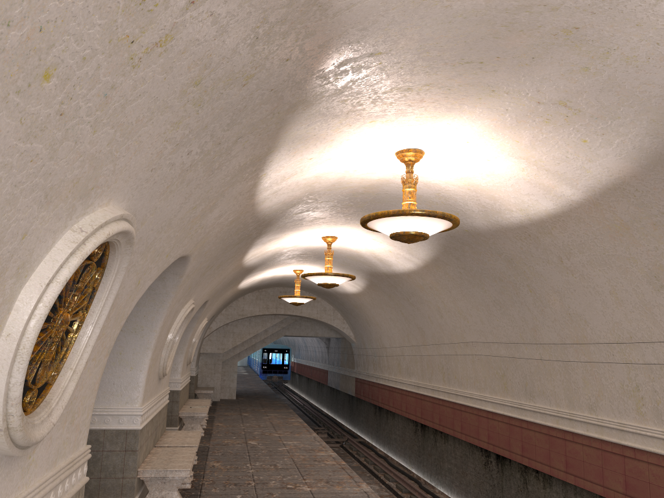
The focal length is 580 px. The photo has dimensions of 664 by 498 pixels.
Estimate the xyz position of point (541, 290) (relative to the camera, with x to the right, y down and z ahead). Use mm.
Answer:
(2808, 551, 7696)

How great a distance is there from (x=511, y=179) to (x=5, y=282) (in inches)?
204

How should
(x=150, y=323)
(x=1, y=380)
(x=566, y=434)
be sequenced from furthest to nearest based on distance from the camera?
1. (x=566, y=434)
2. (x=150, y=323)
3. (x=1, y=380)

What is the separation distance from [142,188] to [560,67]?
9.76 ft

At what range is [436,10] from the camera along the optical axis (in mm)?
3281

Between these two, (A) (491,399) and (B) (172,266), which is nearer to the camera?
(B) (172,266)

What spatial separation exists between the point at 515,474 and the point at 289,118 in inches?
304

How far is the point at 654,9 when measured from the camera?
3321 millimetres

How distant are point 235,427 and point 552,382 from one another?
8.41m

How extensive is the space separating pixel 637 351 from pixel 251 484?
5.47m

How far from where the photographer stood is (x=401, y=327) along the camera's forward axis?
14417mm

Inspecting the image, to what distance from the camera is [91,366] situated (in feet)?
12.7

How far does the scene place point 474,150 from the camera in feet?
18.8

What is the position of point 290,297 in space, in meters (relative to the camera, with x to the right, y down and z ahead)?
(-1.08, 1.27, 14.87)

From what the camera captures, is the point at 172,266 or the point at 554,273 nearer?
the point at 172,266

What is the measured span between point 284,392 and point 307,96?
3545 cm

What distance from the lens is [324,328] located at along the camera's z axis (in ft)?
73.7

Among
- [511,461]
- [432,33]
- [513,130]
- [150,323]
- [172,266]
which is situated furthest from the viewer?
[511,461]

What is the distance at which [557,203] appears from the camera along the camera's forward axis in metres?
6.08

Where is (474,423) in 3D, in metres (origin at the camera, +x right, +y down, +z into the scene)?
(2.66, 3.26, 10.71)

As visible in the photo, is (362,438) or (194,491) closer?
(194,491)

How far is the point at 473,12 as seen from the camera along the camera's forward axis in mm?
3398

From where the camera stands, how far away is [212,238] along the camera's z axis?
619cm
